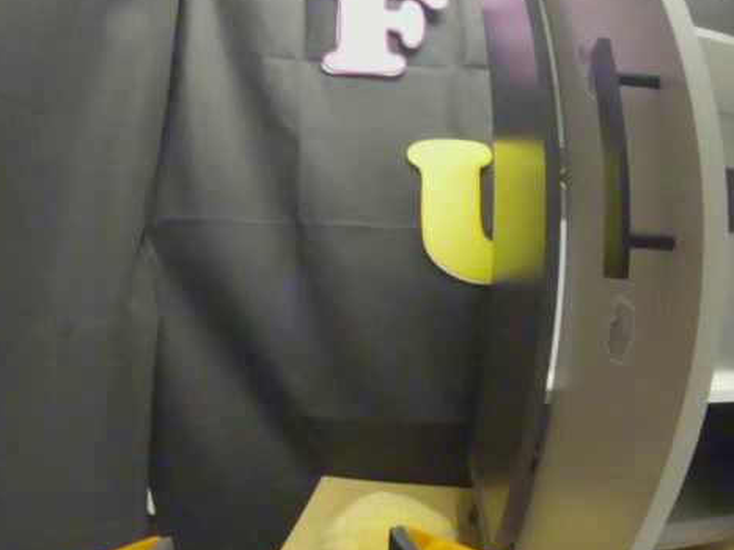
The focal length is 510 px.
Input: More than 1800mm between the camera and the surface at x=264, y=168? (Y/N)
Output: N
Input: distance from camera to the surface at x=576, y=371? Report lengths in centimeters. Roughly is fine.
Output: 41cm
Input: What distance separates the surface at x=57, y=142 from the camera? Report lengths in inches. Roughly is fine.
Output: 26in
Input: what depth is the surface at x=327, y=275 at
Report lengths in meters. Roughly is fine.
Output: 0.94m
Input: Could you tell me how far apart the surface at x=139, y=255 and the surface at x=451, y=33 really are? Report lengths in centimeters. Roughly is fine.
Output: 86cm
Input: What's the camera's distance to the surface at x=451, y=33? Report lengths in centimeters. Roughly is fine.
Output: 100cm
